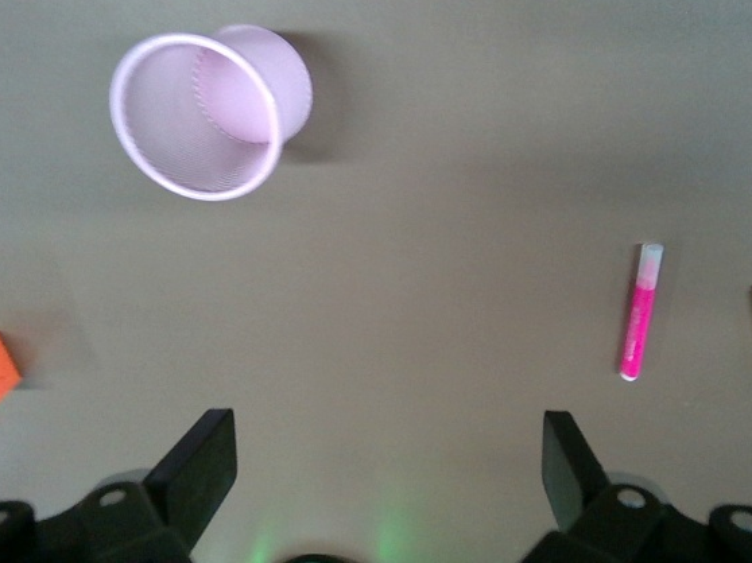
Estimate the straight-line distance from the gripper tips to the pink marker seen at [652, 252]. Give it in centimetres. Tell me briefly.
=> Around 30.9cm, I'd say.
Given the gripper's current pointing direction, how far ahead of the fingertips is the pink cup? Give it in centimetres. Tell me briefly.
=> About 20.2cm.
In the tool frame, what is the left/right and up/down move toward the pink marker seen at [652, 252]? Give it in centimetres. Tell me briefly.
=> It's 18.8cm to the right and 3.6cm up.
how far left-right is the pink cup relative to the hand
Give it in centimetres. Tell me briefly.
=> Something like 13.6cm to the left.
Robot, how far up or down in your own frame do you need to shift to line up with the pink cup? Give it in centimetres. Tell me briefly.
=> Estimate: 13.7cm up.
